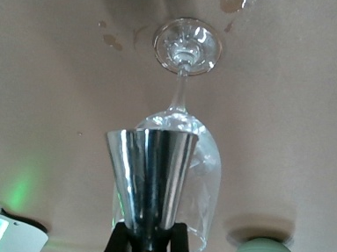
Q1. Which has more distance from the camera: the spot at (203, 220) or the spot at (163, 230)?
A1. spot at (203, 220)

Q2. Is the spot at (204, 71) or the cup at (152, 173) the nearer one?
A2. cup at (152, 173)

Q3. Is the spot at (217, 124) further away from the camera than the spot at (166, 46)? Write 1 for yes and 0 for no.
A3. 1

